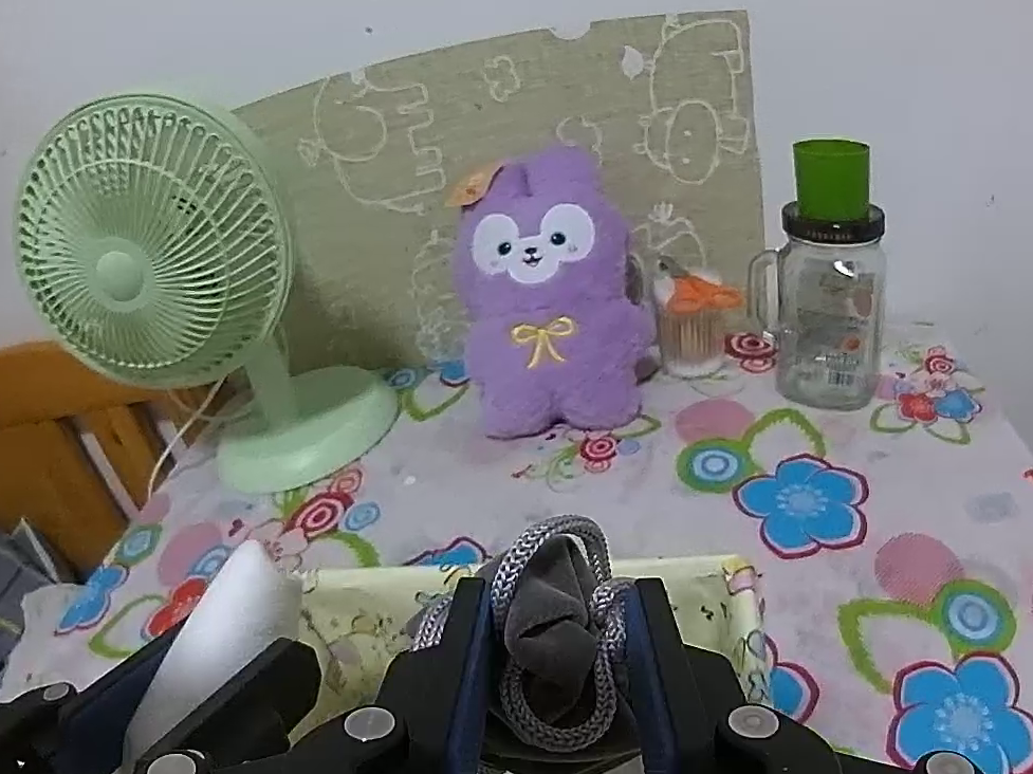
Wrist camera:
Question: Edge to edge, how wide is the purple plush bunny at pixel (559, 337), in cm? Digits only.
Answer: 12.0

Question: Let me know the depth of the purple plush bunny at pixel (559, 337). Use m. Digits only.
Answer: 0.451

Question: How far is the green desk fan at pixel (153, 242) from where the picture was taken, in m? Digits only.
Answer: 0.326

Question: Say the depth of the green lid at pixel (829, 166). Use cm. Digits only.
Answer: 36.0

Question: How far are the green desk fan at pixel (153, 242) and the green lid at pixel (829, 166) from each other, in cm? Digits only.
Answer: 41.9

